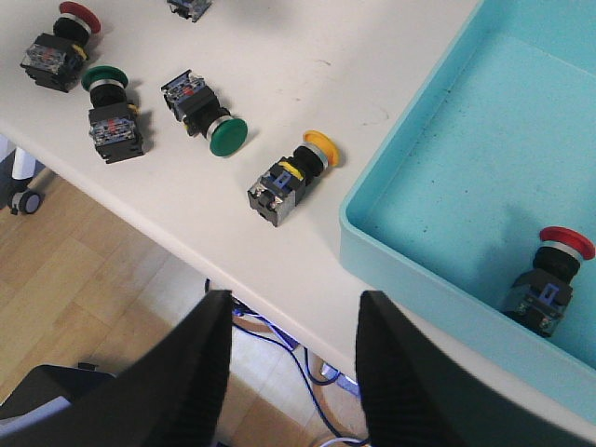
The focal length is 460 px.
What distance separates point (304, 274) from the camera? approximately 36.4 cm
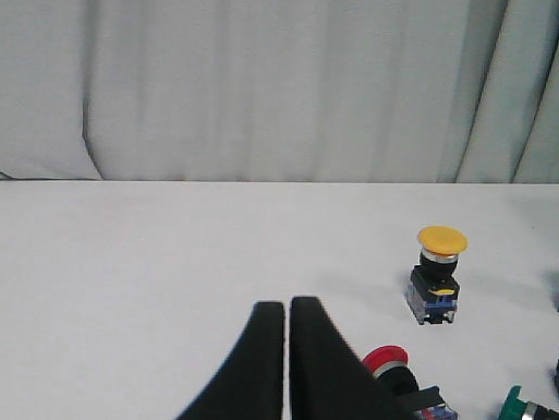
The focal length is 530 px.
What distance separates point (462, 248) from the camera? approximately 41.9 cm
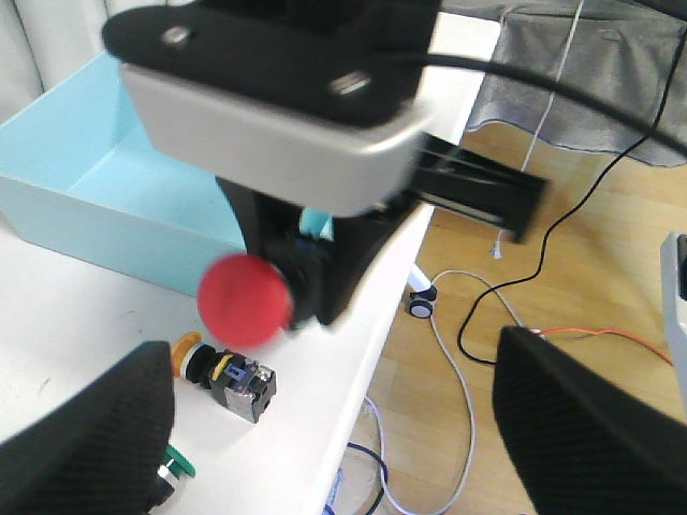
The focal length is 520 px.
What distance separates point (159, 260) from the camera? approximately 43.5 cm
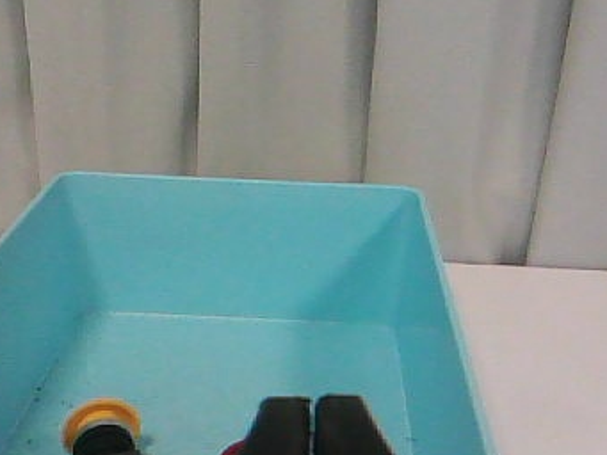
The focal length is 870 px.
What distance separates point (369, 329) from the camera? approximately 58.8 cm
